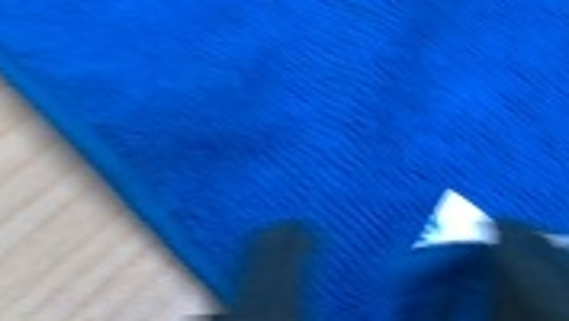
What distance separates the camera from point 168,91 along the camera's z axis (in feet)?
0.520

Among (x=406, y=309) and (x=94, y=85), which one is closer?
(x=406, y=309)

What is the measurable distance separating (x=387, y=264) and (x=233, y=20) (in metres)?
0.076

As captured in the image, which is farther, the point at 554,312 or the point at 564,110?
the point at 564,110

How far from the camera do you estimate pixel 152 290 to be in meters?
0.134

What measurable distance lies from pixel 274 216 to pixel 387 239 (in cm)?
2.5

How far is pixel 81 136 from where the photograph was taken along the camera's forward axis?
153 millimetres

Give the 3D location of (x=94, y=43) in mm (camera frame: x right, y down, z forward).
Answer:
(-43, -26, 167)

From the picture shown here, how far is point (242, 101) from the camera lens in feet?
0.510

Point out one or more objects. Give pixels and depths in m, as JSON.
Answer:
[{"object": "white tag", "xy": [458, 223], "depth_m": 0.131}]

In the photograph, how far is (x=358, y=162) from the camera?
148 mm

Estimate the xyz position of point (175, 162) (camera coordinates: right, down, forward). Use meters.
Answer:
(-0.023, 0.001, 0.149)

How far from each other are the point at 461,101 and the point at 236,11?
0.188ft

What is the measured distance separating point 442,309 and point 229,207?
50 millimetres

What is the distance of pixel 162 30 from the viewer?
0.169 m

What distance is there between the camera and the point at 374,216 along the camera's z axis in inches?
5.35

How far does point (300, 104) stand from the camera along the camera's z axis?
155 millimetres
